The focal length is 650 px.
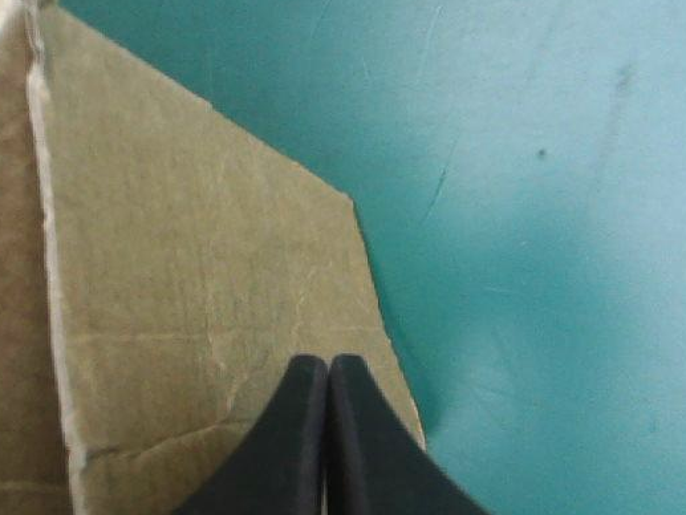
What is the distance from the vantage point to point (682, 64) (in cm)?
23.2

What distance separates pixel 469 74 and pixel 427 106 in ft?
0.063

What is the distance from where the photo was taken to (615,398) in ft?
0.802

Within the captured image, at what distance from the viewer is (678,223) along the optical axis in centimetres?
23.5

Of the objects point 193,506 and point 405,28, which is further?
point 405,28

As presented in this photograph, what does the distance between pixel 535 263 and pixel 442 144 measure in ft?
0.188

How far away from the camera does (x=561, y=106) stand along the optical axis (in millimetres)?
243

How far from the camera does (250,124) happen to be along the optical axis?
278 millimetres

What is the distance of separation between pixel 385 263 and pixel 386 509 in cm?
19.3

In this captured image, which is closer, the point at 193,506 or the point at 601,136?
the point at 193,506

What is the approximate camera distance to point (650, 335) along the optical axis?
9.44 inches

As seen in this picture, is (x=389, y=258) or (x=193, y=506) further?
(x=389, y=258)

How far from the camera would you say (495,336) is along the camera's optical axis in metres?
0.255

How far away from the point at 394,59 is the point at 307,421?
0.195m

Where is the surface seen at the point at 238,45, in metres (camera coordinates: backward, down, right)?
(-0.277, -0.091, -0.045)

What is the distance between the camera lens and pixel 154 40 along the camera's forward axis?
0.942 feet

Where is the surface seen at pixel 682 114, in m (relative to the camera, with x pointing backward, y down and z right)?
(-0.233, -0.050, 0.118)

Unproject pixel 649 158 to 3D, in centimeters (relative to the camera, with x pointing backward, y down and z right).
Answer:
(-23.6, -3.5, 10.8)

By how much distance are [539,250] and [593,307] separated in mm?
28

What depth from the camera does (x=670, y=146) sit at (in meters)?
0.234

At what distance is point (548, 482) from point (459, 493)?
193 mm
